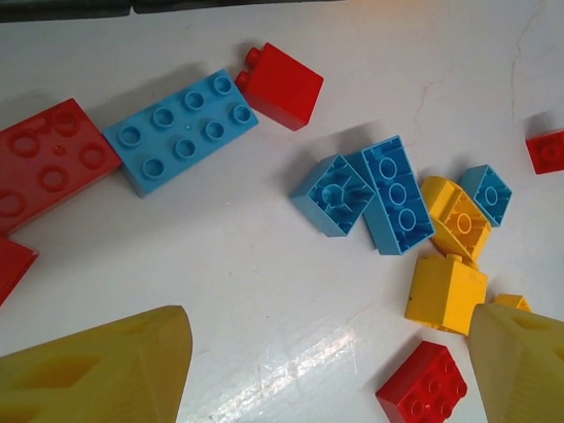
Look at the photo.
Question: If a detector's box slid from the yellow brick at [449, 288] onto the studded blue brick at [176, 132] by mistake, did it slide left or right? Answer in JSON.
Answer: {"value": "left"}

Question: Suppose someone rolled the studded blue brick at [176, 132] directly at the yellow brick at [449, 288]. Would it head toward the right or left of the photo? Answer in JSON.
Answer: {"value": "right"}

